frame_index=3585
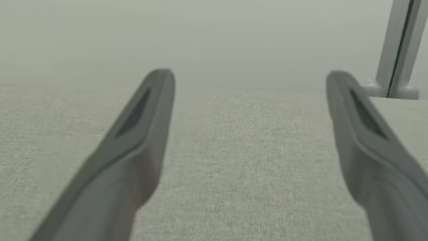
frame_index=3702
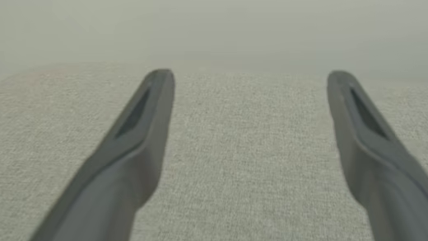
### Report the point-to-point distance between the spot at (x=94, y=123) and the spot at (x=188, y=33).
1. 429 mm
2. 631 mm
1

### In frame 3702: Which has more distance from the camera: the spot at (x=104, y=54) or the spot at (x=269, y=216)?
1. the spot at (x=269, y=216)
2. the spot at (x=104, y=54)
2

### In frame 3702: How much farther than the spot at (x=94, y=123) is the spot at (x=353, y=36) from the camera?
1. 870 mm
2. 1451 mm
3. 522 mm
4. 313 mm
4

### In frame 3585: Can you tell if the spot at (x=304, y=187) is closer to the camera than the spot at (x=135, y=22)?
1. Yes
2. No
1

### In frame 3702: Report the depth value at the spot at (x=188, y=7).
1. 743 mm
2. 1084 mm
1

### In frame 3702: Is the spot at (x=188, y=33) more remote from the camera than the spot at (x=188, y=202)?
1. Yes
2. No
1

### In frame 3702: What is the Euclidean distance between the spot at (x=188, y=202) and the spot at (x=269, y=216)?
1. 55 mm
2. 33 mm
1

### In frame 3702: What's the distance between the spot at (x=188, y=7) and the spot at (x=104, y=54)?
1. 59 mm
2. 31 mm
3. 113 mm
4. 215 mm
4

